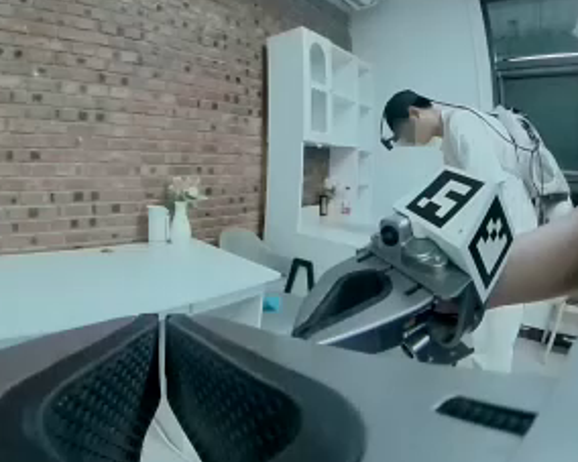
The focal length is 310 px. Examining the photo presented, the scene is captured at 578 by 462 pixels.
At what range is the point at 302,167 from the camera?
66.80 inches

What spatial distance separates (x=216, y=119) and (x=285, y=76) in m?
0.485

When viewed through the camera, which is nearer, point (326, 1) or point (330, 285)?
point (330, 285)

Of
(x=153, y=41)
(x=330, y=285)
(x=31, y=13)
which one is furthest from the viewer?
(x=153, y=41)

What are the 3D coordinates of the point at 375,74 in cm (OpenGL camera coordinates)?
(84.7, 132.4, -267.1)

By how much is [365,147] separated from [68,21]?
2.114 m

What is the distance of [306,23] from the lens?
2074mm

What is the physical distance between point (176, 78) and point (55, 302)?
1127 mm

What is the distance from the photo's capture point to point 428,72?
248.5 cm

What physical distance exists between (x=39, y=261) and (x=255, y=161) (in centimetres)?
130.1

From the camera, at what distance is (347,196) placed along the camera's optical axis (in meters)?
2.295

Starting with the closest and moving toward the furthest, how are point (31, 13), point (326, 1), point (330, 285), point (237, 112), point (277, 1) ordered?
point (330, 285)
point (31, 13)
point (237, 112)
point (277, 1)
point (326, 1)

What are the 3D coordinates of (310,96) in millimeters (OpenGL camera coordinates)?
(150, 712, -1644)

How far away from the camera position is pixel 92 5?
852mm

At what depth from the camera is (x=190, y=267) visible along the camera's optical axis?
1114 millimetres

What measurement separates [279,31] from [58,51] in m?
1.480

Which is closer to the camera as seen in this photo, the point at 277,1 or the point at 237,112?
the point at 237,112

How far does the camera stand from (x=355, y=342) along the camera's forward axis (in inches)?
9.23

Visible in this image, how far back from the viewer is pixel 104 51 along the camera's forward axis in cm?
95.4

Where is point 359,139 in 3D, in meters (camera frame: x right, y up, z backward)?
(0.524, 0.631, -2.273)

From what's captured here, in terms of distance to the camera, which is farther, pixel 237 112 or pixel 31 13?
pixel 237 112

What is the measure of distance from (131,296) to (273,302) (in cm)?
75.3

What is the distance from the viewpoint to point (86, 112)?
0.957 meters
